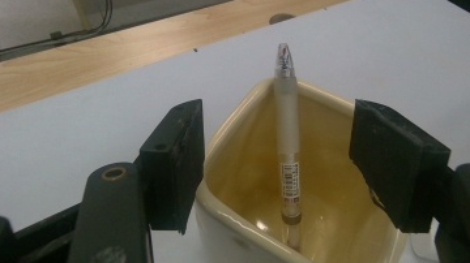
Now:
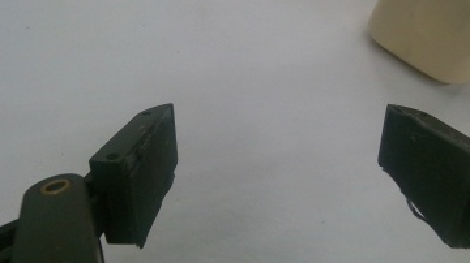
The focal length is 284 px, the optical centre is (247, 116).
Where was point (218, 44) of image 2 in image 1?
out of view
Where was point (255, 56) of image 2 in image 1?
out of view
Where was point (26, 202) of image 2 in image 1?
on the gripper
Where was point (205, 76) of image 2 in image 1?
out of view
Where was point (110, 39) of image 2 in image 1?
out of view
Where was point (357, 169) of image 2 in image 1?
out of view
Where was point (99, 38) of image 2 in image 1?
out of view
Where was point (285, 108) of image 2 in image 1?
out of view
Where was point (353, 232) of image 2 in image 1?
out of view
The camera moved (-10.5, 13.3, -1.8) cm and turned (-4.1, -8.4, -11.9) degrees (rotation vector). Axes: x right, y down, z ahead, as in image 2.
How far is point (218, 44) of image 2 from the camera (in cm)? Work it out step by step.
In image 1: out of view, so can't triangulate
Estimated depth ≈ 20.2 cm
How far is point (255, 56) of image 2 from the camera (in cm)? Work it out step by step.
In image 1: out of view, so can't triangulate
Estimated depth ≈ 20.0 cm
